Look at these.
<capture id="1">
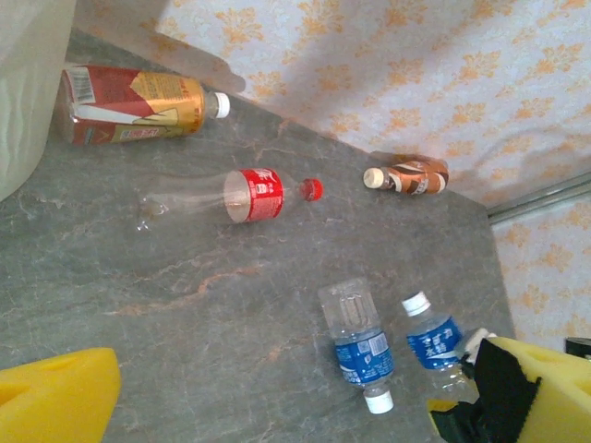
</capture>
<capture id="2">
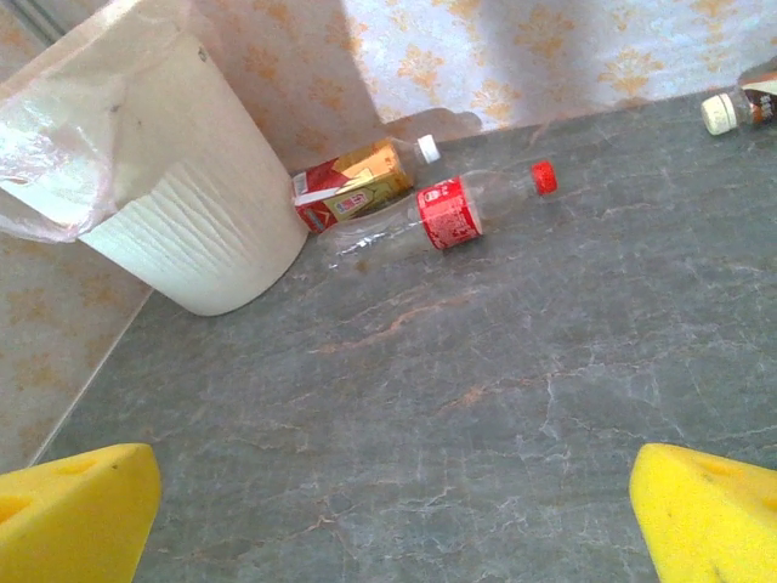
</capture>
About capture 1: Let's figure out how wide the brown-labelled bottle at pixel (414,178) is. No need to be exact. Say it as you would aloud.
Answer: Six centimetres.
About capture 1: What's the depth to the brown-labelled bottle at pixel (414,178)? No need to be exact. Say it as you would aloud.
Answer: Sixty-two centimetres.
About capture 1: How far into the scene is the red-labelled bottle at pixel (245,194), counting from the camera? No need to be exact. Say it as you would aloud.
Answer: Forty centimetres.
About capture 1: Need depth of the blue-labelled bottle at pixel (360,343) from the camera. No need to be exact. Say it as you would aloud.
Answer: Forty-two centimetres.
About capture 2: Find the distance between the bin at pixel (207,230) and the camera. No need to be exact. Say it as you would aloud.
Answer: Fifty centimetres.
